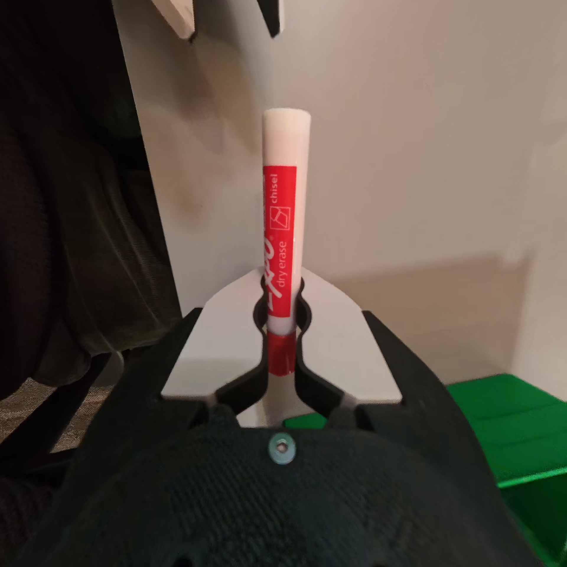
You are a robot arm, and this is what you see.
Q1. How much distance separates the camera from the spot at (x=445, y=184)? Measure in inches. No need to be exact. Leave out the unit.
A1. 8

Q2. How much distance separates the camera from the spot at (x=556, y=332)? Measure in inches. No need to be exact. Leave out the unit.
A2. 11

Q3. How much distance separates the camera from the spot at (x=301, y=77)? Measure in inches. No need to be exact. Leave out the unit.
A3. 7

Q4. How much distance separates the camera from the spot at (x=359, y=276)? Measure in inches. No need to be exact. Leave out the unit.
A4. 9

Q5. How much distance separates the camera from the spot at (x=5, y=457)? Measure in inches. No need to be exact. Leave out the unit.
A5. 10

Q6. How much distance separates the camera from the spot at (x=495, y=327)? Measure in inches. No need to be exact. Leave out the unit.
A6. 10

